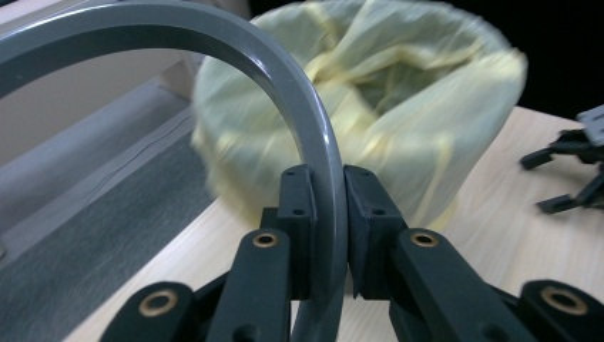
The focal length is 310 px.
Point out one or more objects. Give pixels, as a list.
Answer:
- grey plastic ring (214, 43)
- yellow bag (398, 107)

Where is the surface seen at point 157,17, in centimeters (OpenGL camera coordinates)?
(-7.0, 7.4, -14.8)

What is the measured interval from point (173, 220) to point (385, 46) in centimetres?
122.7

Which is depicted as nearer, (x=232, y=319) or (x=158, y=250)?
(x=232, y=319)

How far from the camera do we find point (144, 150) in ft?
5.447

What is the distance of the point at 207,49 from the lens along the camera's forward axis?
15.7cm

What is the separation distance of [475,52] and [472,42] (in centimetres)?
1.2

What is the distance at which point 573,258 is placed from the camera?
0.389 meters

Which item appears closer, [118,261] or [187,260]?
[187,260]

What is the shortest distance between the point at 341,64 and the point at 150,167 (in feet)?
4.809

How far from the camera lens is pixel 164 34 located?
0.154 metres

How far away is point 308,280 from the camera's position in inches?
3.21

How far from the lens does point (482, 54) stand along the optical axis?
0.803 ft

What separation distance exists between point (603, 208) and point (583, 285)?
127mm

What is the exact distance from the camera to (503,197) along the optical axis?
457 mm

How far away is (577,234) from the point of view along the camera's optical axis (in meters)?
0.409

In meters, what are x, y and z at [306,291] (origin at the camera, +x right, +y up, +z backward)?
(0.001, -0.032, -0.082)
